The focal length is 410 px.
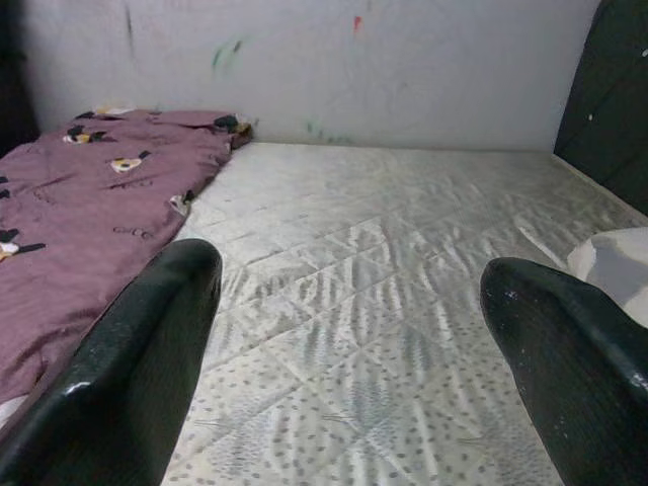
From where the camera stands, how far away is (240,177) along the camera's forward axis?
3.770ft

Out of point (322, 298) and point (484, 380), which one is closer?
point (484, 380)

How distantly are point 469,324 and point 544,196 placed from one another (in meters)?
0.625

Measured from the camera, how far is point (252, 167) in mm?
1225

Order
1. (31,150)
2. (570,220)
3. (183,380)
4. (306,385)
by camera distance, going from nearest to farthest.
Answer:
1. (183,380)
2. (306,385)
3. (570,220)
4. (31,150)

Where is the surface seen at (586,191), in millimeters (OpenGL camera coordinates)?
(719, 142, -1129)

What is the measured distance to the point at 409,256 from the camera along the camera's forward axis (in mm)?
811

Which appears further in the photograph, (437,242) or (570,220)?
(570,220)

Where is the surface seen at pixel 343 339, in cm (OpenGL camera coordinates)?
(2.6, -14.1, -60.2)

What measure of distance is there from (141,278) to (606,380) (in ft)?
0.260

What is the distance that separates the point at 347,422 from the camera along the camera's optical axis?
0.481 m

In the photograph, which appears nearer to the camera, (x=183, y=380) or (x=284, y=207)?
(x=183, y=380)

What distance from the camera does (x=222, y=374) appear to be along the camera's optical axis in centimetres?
54.1

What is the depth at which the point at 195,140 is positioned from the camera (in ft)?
4.216

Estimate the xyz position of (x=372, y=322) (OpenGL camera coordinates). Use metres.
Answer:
(0.071, -0.122, -0.638)

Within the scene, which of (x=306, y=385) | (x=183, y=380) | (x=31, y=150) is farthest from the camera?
(x=31, y=150)

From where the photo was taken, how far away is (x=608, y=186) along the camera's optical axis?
1.125 metres

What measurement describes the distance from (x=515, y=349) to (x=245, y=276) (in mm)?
675

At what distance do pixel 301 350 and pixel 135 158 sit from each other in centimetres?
86.3

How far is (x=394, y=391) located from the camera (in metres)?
0.523

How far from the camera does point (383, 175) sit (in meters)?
1.194

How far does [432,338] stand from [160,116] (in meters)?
1.196

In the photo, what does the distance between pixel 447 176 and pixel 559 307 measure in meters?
1.185
